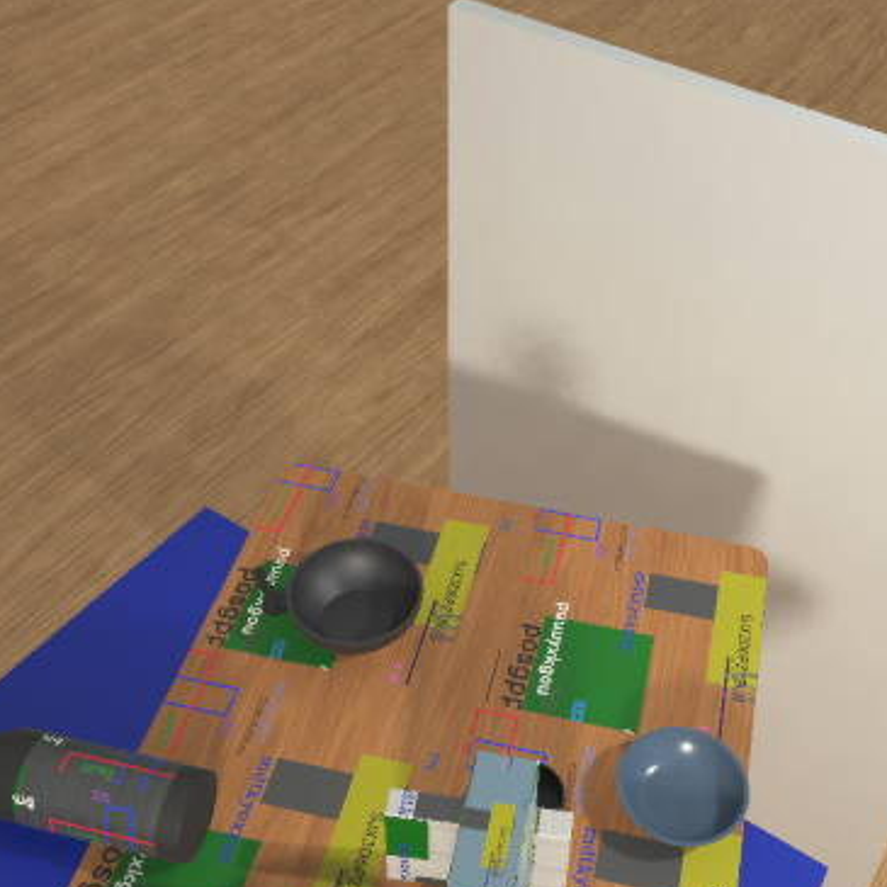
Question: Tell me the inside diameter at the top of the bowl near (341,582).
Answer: Approx. 92 millimeters.

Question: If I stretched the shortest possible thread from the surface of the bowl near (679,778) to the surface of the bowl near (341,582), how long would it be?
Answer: Approx. 172 millimeters.

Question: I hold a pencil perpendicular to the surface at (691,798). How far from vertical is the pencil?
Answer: Approx. 0°.

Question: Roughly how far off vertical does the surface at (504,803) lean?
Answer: Approx. 90°.

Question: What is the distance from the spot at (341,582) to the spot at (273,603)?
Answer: Approx. 51 millimeters.

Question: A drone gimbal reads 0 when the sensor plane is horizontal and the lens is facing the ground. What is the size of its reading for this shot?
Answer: Approx. 46°.

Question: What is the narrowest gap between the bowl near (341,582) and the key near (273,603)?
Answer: Approx. 16 millimeters.

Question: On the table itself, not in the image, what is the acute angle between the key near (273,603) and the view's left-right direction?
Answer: Approx. 54°.

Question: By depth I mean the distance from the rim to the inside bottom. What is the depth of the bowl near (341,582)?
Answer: Approx. 31 millimeters.

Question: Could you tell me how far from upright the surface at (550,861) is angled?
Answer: Approx. 0°.

